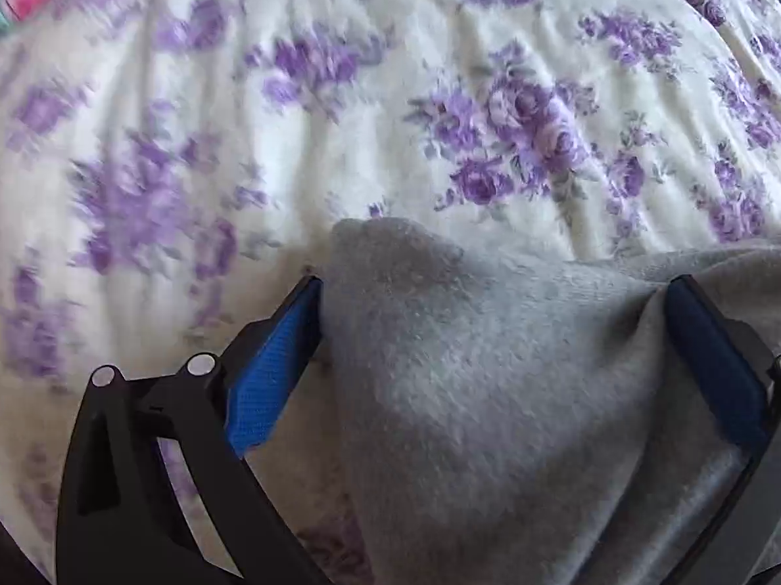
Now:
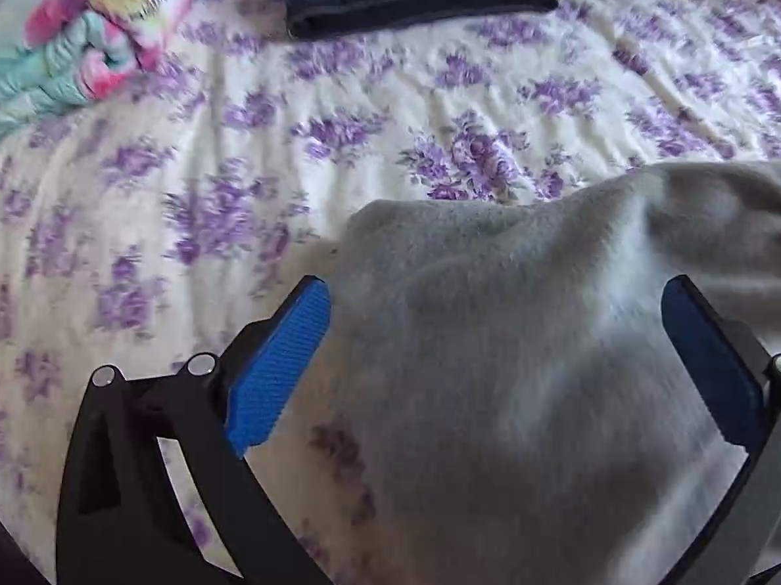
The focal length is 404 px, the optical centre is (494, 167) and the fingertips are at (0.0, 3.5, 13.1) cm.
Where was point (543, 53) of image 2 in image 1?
out of view
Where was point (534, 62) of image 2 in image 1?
out of view
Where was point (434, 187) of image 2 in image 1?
[461, 165]
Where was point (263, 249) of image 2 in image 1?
[199, 259]
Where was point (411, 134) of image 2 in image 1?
[427, 71]
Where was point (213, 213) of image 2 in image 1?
[131, 194]
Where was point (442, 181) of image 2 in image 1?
[473, 155]
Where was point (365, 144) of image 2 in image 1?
[355, 83]
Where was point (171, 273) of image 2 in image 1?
[82, 289]
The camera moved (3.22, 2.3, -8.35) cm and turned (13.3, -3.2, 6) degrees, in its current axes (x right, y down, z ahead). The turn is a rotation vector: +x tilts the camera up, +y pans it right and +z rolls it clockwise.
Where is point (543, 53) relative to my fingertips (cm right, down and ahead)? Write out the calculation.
Same point in image 1: out of view, so can't triangulate
Depth ≈ 32.5 cm
Right of the camera ≈ 4.1 cm
Down from the camera ≈ -9.5 cm
Offset = (right, down, depth) - fingertips = (4.1, -9.5, 32.5) - (0.0, 3.5, 13.1) = (4.1, -13.0, 19.4) cm
Between the fingers? no
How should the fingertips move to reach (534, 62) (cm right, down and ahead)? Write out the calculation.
Same point in image 1: out of view, so can't triangulate
Depth ≈ 31.6 cm
Right of the camera ≈ 3.2 cm
Down from the camera ≈ -8.5 cm
Offset = (right, down, depth) - fingertips = (3.2, -8.5, 31.6) - (0.0, 3.5, 13.1) = (3.2, -12.0, 18.5) cm
Between the fingers? no
